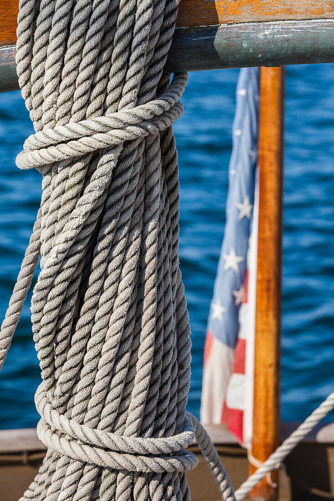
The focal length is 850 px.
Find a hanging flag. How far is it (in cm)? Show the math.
Pixel: (237, 281)
Endpoints: (237, 437), (249, 70)
Size in pixels = sqrt((249 - 237)^2 + (437 - 70)^2) = 367 px
True size: about 80.0 cm
Distance = focal length * true size / size in pixels = 850 * 80.0 / 367 = 185.3 cm
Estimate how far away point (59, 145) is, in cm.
98.8
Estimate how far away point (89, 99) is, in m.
0.988
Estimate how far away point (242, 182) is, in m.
1.815
